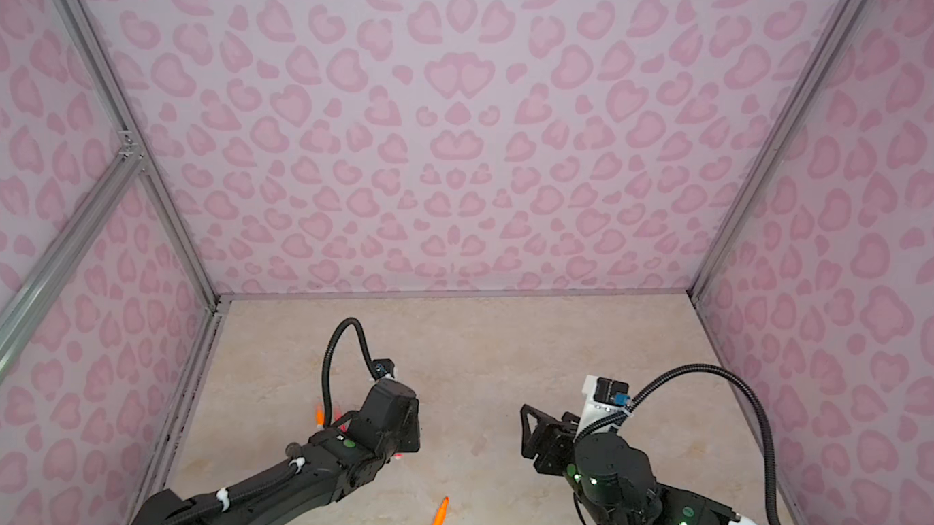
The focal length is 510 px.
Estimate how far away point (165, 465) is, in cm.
97.9
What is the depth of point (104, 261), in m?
0.891
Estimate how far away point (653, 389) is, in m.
0.604
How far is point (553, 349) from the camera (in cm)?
113.2
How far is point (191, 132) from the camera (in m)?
0.954
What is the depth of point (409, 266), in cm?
120.8
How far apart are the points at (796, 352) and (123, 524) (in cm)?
128.5
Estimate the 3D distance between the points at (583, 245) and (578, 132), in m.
0.278
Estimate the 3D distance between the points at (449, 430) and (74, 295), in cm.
68.6
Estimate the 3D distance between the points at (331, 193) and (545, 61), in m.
0.478
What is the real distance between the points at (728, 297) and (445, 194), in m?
0.685
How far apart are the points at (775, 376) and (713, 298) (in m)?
0.269
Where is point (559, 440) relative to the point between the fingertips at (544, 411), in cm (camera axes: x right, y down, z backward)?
-0.6, 2.0, 10.8
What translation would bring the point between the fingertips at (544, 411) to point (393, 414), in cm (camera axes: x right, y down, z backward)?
-21.5, -0.5, 5.7
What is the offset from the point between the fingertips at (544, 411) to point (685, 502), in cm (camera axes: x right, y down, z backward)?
10.4, 6.8, 20.1
